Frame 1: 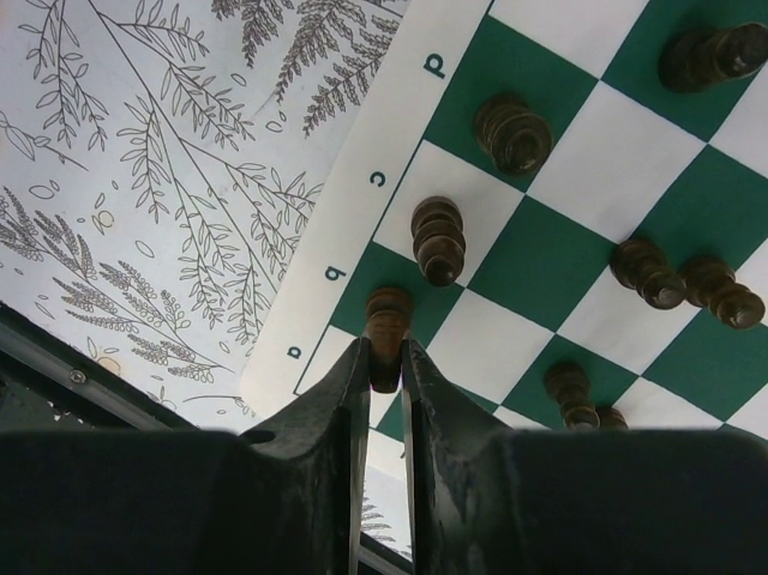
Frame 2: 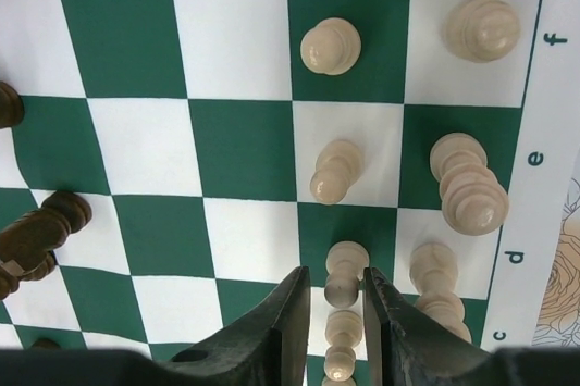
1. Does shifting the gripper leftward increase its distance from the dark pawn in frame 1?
yep
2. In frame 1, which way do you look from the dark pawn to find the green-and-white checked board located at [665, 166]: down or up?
up
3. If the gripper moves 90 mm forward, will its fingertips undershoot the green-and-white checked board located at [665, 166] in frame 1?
nope
